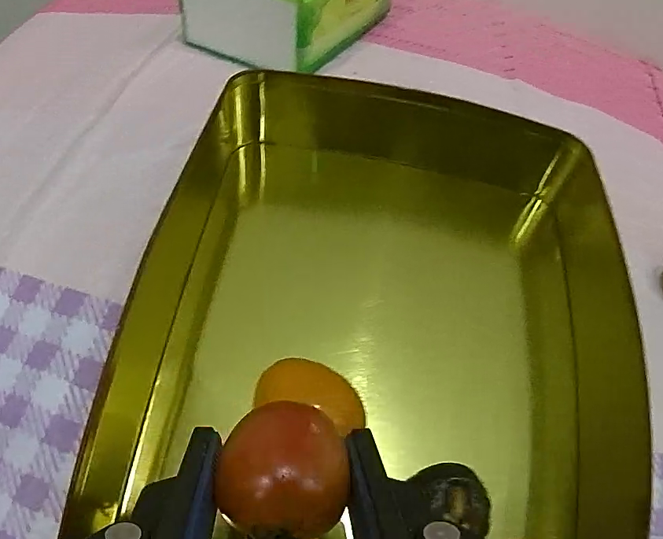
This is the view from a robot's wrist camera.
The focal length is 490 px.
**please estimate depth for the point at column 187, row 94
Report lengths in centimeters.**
27.2 cm

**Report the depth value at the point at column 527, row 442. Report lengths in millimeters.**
175 mm

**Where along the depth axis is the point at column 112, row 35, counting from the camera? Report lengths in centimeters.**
31.5 cm

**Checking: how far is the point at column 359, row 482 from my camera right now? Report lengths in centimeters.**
9.4 cm

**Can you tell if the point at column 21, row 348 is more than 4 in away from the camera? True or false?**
True

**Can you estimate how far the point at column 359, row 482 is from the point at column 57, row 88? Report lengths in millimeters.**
313 mm

